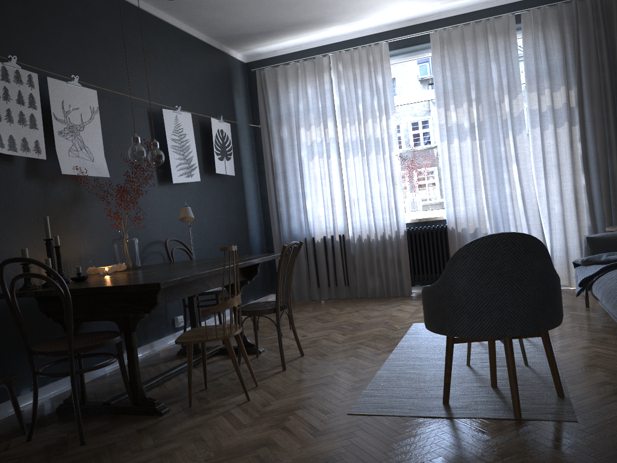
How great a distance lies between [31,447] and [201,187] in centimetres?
319

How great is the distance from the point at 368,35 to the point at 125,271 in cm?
391

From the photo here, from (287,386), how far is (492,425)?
4.07ft

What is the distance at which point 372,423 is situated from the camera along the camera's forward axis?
242 cm

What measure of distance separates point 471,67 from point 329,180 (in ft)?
6.24

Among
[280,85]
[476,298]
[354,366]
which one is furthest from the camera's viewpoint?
[280,85]

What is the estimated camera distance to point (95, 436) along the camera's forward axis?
2.63 meters

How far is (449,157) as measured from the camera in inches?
220

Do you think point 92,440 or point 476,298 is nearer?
point 476,298

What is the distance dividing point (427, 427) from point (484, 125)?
395cm

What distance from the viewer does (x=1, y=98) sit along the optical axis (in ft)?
10.4

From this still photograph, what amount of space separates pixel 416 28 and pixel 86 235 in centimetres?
410

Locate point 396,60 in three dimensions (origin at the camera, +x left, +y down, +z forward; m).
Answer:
(-1.00, -2.05, 6.11)

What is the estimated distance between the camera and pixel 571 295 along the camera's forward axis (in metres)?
4.96

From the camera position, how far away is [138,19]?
15.2 ft

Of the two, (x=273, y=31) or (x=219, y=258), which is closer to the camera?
(x=219, y=258)

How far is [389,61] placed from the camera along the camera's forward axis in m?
5.79

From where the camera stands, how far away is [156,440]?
2496 millimetres

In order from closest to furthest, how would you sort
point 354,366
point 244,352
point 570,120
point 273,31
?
point 244,352 < point 354,366 < point 570,120 < point 273,31

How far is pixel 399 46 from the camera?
19.4 feet

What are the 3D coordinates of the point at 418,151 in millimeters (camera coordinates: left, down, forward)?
(-1262, -1014, 6130)

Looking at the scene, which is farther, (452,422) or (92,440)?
(92,440)

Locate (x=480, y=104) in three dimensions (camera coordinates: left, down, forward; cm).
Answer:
(-176, -138, 546)
